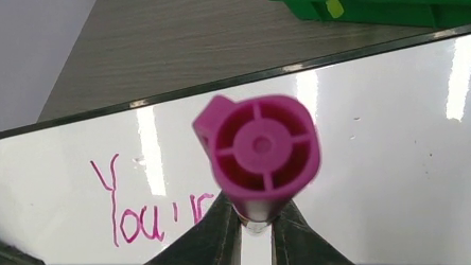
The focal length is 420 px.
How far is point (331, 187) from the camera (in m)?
0.234
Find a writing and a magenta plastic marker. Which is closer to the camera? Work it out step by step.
Writing: pixel (134, 224), depth ≈ 28.4 cm
Magenta plastic marker: pixel (259, 142), depth ≈ 6.0 cm
Compare the depths: 6.0 < 28.4
Closer to the camera: magenta plastic marker
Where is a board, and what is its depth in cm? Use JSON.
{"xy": [461, 135], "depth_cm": 21.0}
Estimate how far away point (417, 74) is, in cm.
21.6
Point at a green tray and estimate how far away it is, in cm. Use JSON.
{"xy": [413, 6], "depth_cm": 35.6}
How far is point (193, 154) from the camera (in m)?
0.265
